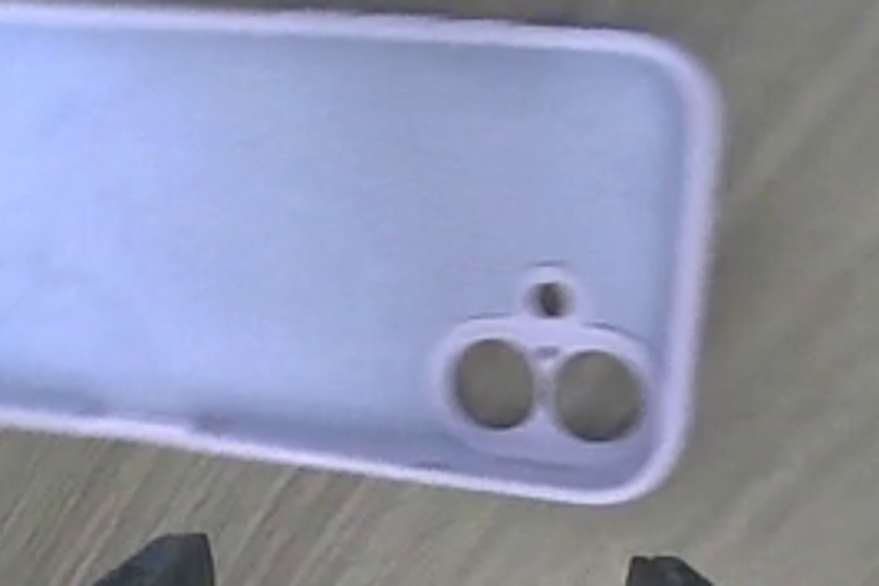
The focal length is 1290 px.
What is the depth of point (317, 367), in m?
0.235
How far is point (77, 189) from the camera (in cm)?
23.8
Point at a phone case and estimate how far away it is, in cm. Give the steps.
Location: (347, 241)
Edges: (248, 455), (292, 13)
Size in pixels = sqrt((292 - 248)**2 + (455 - 13)**2) = 444 px
Real size ~ 7.9 cm
Distance = focal length * real size / size in pixels = 1290 * 7.9 / 444 = 23.0 cm
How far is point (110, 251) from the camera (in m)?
0.240
